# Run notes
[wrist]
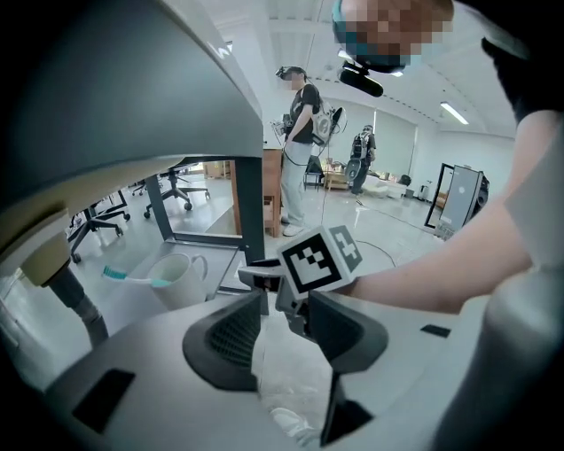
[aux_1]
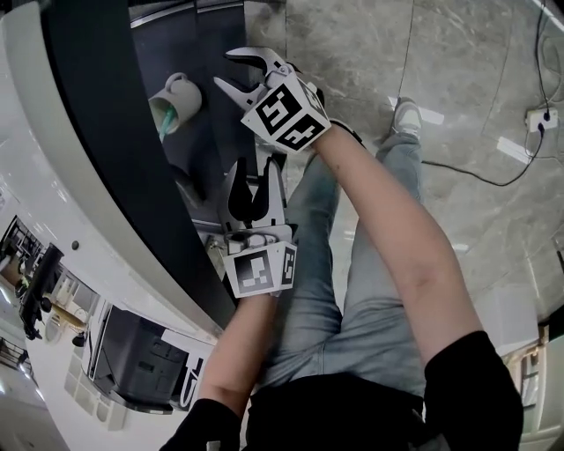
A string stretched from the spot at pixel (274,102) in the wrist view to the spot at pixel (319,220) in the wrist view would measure 3.08m.
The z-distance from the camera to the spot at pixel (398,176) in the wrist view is 3.31m.
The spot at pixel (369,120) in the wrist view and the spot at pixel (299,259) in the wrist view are 4.49m apart.
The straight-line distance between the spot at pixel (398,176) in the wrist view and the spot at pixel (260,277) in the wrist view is 5.14m.
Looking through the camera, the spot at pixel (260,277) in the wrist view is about 0.20m away.
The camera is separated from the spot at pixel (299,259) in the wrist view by 0.14m.
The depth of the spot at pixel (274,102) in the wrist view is 2.50m.
